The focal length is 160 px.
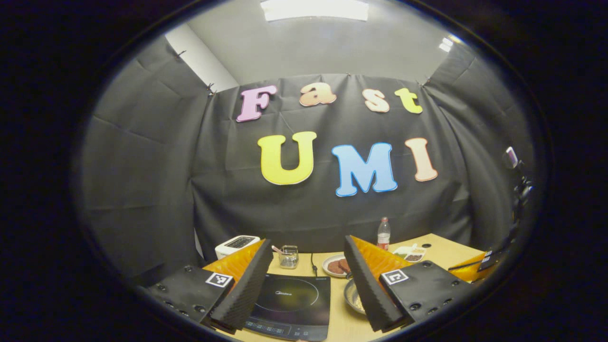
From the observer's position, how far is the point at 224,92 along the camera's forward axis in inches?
40.23

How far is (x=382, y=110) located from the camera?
843 millimetres

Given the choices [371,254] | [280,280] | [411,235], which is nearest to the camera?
[371,254]

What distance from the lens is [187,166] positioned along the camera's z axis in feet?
2.685

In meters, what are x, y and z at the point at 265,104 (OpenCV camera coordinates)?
(-0.274, -0.567, 0.954)

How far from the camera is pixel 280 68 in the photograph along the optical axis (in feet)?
6.274

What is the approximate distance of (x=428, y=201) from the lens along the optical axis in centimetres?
68.5

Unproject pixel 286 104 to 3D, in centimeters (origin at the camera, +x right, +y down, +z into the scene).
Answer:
(-12.0, -54.3, 94.1)

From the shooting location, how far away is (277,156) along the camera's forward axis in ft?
2.863

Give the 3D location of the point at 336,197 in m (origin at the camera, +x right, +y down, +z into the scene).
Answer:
(0.175, 0.147, 0.807)

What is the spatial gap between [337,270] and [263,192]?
61.1cm

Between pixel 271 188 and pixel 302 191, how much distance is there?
17.9 centimetres

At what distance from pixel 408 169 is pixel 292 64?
2404mm

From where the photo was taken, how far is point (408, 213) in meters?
0.710

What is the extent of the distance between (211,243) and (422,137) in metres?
1.629

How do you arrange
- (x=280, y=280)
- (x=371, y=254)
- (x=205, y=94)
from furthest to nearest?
(x=205, y=94)
(x=280, y=280)
(x=371, y=254)

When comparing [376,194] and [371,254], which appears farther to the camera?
[376,194]

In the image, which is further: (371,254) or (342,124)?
(342,124)

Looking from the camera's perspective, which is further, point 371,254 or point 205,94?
point 205,94

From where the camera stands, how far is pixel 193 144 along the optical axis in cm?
88.6

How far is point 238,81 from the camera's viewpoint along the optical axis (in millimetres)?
2159

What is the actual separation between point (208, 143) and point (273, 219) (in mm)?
758

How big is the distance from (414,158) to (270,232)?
1005 mm
